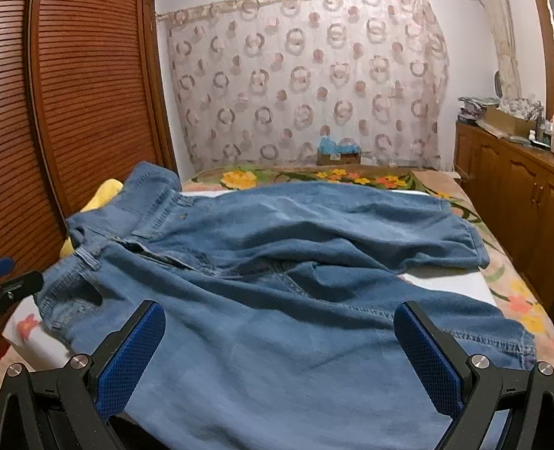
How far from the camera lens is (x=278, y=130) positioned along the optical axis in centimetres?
212.3

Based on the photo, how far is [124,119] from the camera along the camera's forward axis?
1091mm

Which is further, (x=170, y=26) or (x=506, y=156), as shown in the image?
(x=170, y=26)

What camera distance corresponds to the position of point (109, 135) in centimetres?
100.5

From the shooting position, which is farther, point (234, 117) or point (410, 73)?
point (234, 117)

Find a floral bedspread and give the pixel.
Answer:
(325, 178)

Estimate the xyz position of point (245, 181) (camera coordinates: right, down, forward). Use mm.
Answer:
(-148, -205, 1294)

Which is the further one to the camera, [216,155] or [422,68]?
[216,155]

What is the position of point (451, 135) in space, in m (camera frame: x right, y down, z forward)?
(1.370, -0.711, 1.826)

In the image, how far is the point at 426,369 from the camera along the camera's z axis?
0.266ft

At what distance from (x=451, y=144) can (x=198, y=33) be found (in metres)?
2.230

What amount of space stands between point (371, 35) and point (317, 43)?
16.57 inches

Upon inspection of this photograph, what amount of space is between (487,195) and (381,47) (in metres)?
1.294

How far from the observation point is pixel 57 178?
740 millimetres

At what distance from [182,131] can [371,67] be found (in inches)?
64.96

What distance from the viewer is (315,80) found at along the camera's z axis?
6.262 ft

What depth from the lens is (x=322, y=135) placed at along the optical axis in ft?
6.833

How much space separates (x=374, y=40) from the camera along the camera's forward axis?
1.673 meters
